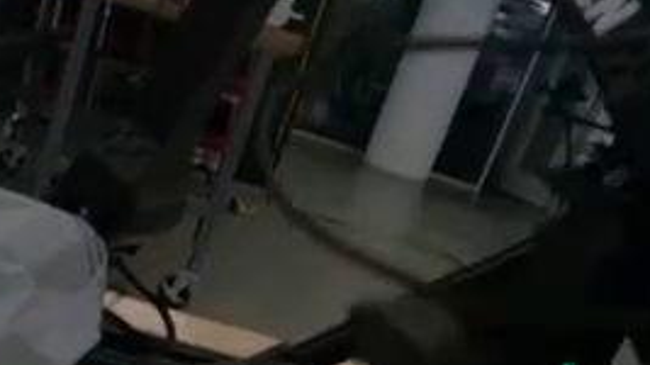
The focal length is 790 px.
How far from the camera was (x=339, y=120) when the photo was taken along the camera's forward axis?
5279 millimetres

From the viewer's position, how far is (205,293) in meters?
3.020

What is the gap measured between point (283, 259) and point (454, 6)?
6.821 feet

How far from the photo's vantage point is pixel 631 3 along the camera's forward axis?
39.8 cm

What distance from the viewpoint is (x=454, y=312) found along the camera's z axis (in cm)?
42.6

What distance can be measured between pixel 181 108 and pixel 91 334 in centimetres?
15.1

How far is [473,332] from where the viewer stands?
411 mm

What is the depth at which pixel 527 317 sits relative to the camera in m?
0.400

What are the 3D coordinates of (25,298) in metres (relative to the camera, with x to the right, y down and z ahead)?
(-0.165, 0.063, 0.411)

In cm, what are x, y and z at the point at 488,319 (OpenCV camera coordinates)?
(7.8, 6.9, 41.0)

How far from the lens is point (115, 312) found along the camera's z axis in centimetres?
60.8

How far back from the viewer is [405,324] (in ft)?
1.321

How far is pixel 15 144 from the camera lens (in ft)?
10.743

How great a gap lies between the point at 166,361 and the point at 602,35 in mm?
352

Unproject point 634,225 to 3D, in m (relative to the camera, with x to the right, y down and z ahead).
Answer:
(0.137, 0.021, 0.394)

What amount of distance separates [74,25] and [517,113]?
343.4cm
